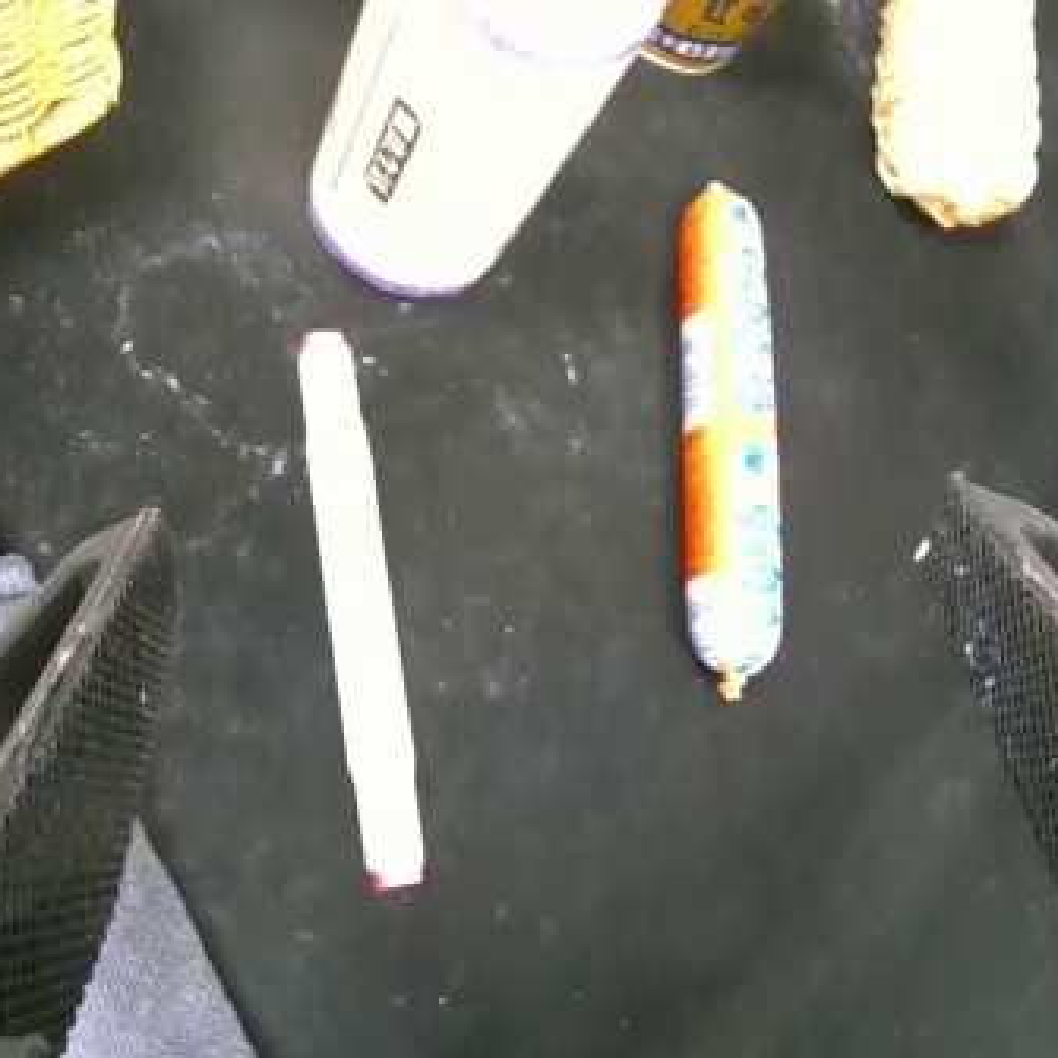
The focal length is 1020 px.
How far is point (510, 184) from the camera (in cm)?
27.2
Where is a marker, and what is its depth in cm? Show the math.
Pixel: (358, 607)
Endpoints: (323, 334), (398, 888)
Span in pixels = sqrt((398 - 323)^2 + (888 - 334)^2) = 559 px
Physical span: about 15.5 cm
Depth = focal length * physical span / span in pixels = 1020 * 15.5 / 559 = 28.3 cm
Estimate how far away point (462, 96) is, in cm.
24.1
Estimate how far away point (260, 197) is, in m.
0.307
